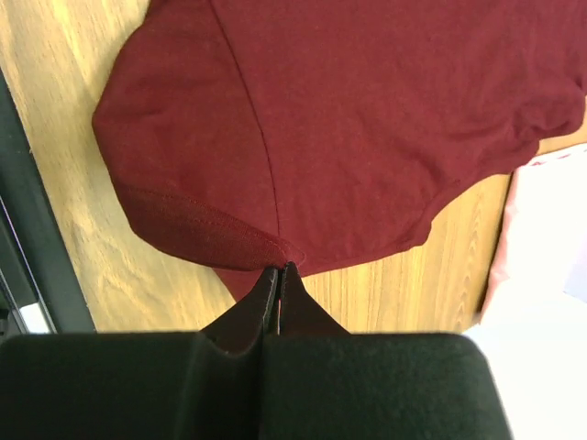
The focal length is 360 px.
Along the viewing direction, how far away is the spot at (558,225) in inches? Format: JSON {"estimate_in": 20.0}
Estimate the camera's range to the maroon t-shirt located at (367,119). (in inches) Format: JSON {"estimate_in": 11.1}
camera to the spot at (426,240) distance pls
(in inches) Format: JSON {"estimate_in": 15.2}
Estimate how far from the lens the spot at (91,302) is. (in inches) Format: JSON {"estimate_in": 8.7}
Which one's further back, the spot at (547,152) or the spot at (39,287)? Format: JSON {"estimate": "spot at (547,152)"}
